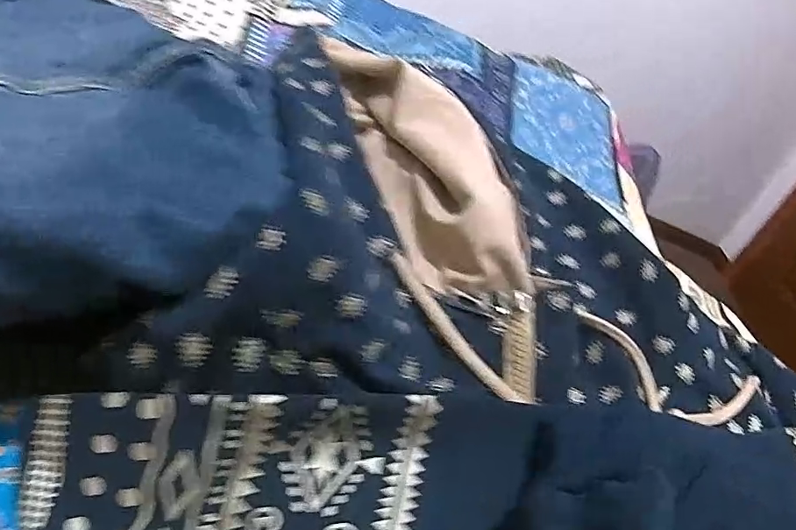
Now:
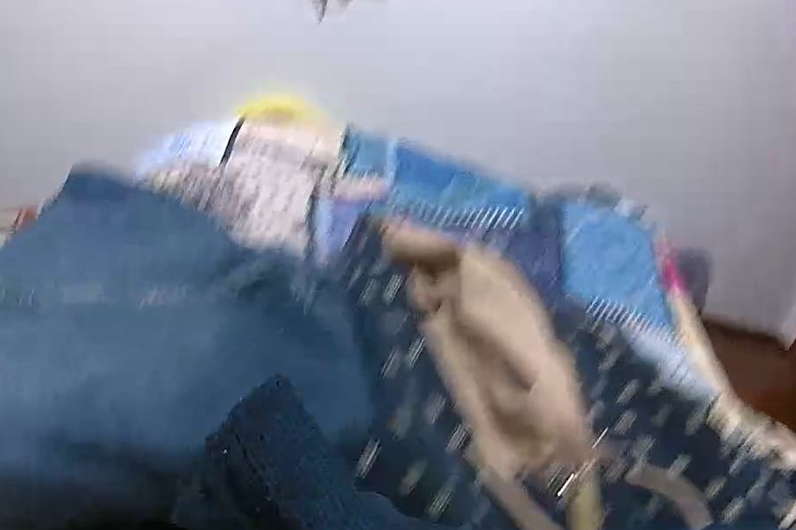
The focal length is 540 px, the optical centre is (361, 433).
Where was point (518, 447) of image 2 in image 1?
[450, 262]
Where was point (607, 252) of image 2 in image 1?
[559, 117]
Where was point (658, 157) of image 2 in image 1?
[622, 52]
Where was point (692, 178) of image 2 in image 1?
[653, 79]
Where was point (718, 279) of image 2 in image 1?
[664, 181]
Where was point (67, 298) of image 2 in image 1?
out of view
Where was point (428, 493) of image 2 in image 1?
[340, 290]
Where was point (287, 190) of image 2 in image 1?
[223, 9]
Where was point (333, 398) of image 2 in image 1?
[241, 172]
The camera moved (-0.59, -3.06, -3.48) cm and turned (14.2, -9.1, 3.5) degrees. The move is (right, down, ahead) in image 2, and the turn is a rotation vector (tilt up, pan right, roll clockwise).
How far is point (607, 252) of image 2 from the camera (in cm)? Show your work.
Same point in image 1: (559, 117)
Lens distortion: too large to triangulate
Depth by eye ≈ 65.3 cm
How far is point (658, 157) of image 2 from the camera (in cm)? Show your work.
Same point in image 1: (622, 52)
Lens distortion: too large to triangulate
Depth by eye ≈ 130.3 cm
